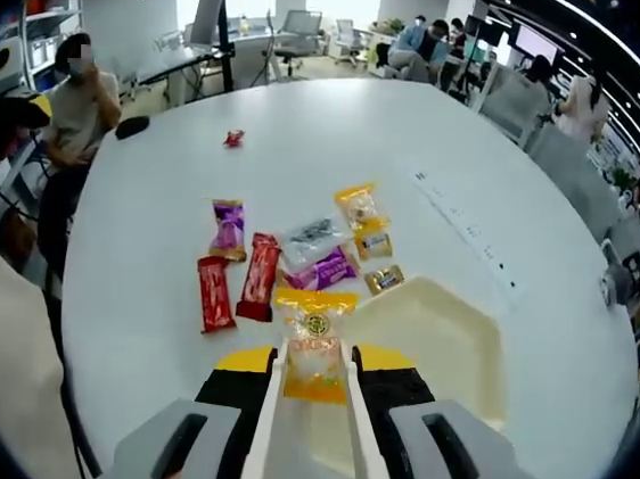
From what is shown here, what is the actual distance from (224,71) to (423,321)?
3.194 feet

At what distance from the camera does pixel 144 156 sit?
0.355 metres

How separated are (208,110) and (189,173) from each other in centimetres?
24.4

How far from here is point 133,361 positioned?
6.64 inches

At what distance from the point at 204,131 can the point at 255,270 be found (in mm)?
342

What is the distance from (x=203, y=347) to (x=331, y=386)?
0.145 meters

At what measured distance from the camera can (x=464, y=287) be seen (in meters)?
0.257

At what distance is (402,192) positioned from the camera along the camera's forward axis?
342 mm

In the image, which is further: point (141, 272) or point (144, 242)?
point (144, 242)

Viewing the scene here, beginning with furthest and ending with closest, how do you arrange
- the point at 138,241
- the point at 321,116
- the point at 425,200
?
the point at 321,116, the point at 425,200, the point at 138,241

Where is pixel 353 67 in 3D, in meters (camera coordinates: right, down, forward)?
(0.592, -2.924, 3.319)

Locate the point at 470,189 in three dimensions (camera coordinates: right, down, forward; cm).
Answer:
(27.8, -9.1, 37.5)

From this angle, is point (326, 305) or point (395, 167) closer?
point (326, 305)

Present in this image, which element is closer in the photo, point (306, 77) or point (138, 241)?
point (138, 241)

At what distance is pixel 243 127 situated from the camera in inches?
16.40

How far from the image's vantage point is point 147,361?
6.81 inches

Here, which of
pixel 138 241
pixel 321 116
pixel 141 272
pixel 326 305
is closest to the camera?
pixel 326 305

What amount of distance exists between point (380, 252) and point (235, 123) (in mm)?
379

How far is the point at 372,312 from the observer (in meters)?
0.215

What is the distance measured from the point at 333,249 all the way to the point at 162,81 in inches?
176.82

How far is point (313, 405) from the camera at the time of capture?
176 mm

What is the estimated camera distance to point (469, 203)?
35.0 centimetres

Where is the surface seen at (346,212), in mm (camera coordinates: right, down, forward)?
(33, -34, 297)
